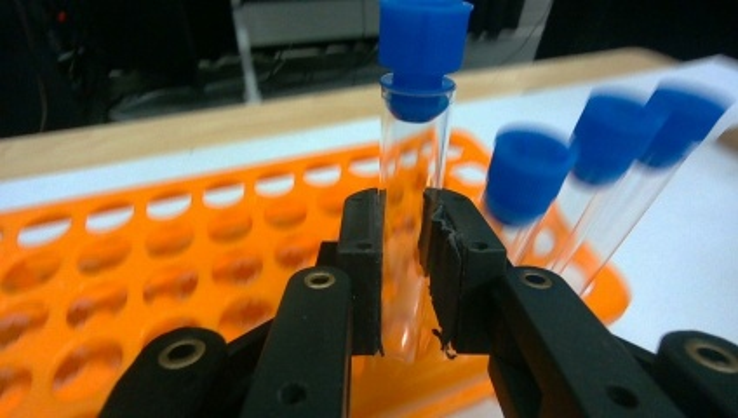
Input: What's the z-distance of pixel (383, 377) from the camera?
Output: Roughly 0.100 m.
Input: How far does the camera sit from the blue cap at (416, 105)?
Output: Roughly 0.061 m.
Input: Does pixel (209, 277) lie farther from the camera than pixel (143, 44)? Write 1 for yes and 0 for no.
Output: 0
Input: how far is the blue cap at (416, 105) from pixel (566, 202) in real life
Output: Roughly 0.059 m.
